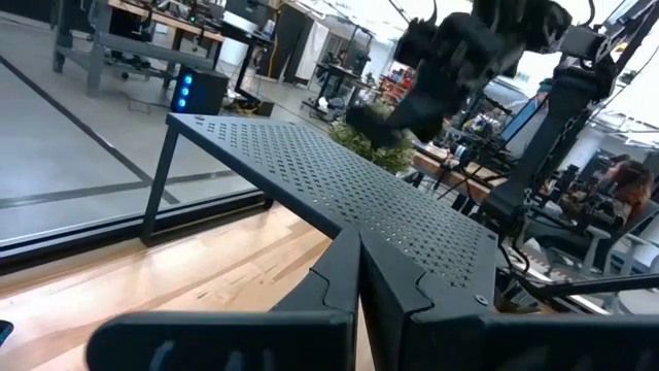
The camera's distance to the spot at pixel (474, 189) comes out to one hundred fifty-seven centimetres.
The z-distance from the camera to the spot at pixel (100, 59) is two hundred seventy-nine centimetres.
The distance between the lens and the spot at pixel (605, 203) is one hundred forty-three centimetres.
